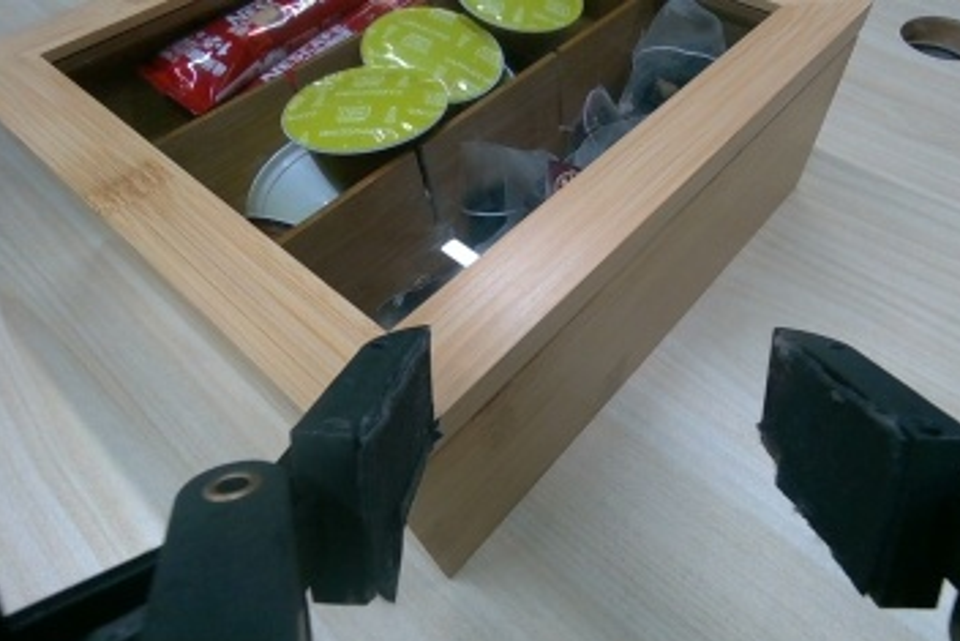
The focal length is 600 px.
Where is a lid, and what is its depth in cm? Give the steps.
Pixel: (369, 107)
Endpoints: (281, 119), (447, 100)
Size in pixels = √((447 − 281)² + (119 − 100)²) = 167 px
True size ≈ 5.3 cm
Depth = focal length × true size ÷ size in pixels = 600 × 5.3 ÷ 167 = 19.0 cm
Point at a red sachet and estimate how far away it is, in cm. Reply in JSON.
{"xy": [208, 64], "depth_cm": 21.7}
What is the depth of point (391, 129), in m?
0.182
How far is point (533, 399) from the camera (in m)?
0.157
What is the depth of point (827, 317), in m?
0.236
